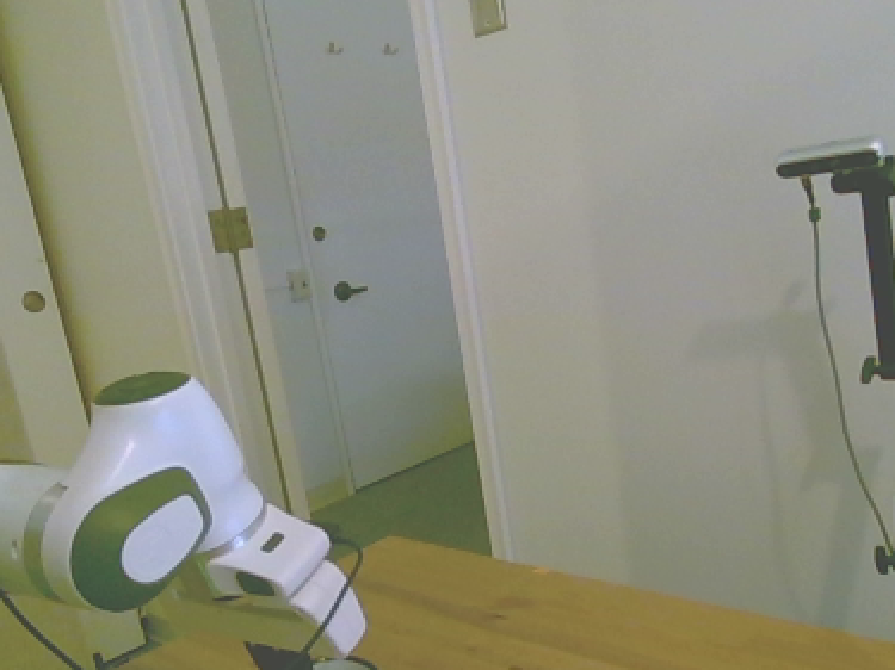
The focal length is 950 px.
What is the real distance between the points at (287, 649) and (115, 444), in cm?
25.0
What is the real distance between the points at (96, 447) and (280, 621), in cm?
20.9
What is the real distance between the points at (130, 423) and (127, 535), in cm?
8.2
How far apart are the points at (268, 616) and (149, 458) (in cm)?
18.2
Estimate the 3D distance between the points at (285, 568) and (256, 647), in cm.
14.6
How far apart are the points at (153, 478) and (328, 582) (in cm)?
16.3
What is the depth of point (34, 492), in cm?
65.0
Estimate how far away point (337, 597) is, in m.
0.752
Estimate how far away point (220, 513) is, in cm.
71.6
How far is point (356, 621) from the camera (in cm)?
76.9
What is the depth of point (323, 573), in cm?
74.9
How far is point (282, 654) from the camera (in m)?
0.816
